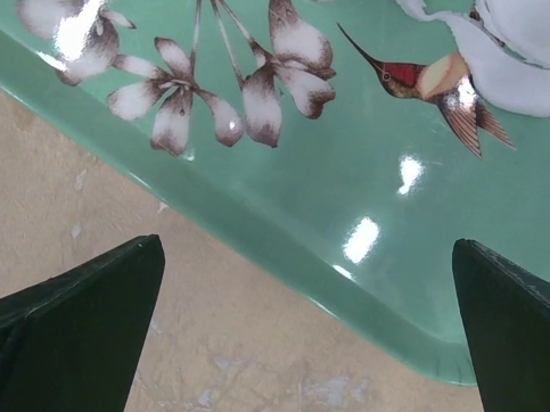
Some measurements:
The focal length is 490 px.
**Which way — right or left — should the gripper move to line up with the green floral rectangular tray located at (346, 151)?**
Right

**Would the fingertips overshoot the level of the green floral rectangular tray located at (346, 151) were the gripper moved 11 cm forward along its axis? (yes/no)**
Yes

